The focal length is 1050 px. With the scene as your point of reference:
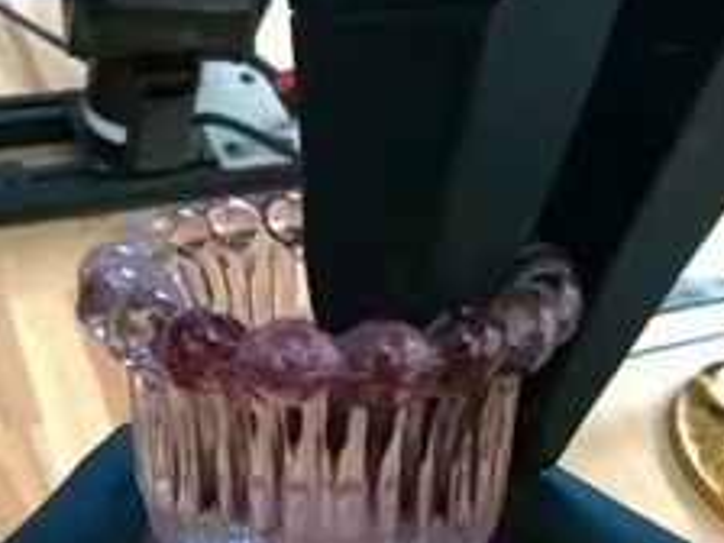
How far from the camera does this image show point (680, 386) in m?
0.340

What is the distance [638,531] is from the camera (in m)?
0.082

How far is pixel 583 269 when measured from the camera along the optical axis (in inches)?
3.33

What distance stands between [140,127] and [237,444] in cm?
43.4

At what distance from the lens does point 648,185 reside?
0.080 m

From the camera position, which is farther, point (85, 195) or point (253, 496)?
point (85, 195)

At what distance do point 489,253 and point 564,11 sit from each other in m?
0.018

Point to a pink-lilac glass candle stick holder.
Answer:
(321, 489)

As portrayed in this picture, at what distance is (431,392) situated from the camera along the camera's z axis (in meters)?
0.072

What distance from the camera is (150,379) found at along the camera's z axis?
0.074 metres

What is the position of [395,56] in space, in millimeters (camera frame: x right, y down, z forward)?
(2, -15, 75)

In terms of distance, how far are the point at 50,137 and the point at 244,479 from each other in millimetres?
485

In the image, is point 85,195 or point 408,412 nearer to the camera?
point 408,412

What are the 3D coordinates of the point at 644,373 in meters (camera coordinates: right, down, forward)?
(0.087, 0.032, 0.343)

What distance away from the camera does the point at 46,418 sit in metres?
0.434

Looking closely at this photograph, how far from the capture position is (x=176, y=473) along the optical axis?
0.250ft

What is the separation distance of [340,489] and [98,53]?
41.5 cm

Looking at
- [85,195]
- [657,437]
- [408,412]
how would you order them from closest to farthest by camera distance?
[408,412]
[657,437]
[85,195]
